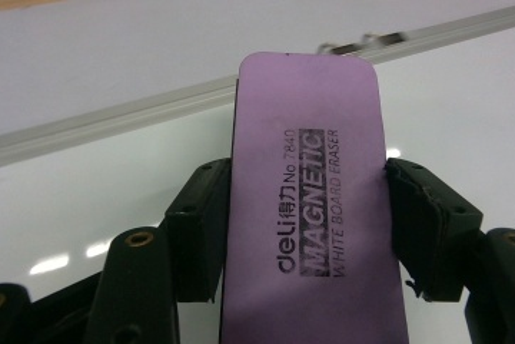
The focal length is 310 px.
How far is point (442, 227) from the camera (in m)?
0.067
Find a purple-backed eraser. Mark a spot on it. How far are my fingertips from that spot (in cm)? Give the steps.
Where the fingertips would meet: pixel (305, 192), depth ~ 11.4 cm
Purple-backed eraser: pixel (314, 280), depth ~ 7.8 cm
Ahead = object depth - fingertip depth = 7.8 - 11.4 = -3.6 cm
Right of the fingertips ~ -0.1 cm
Down from the fingertips ~ 2.0 cm
Distance = sqrt(ahead**2 + right**2 + down**2) = sqrt((-3.6)**2 + (-0.1)**2 + 2.0**2) = 4.1 cm
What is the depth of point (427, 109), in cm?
17.7
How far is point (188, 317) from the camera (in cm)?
12.4
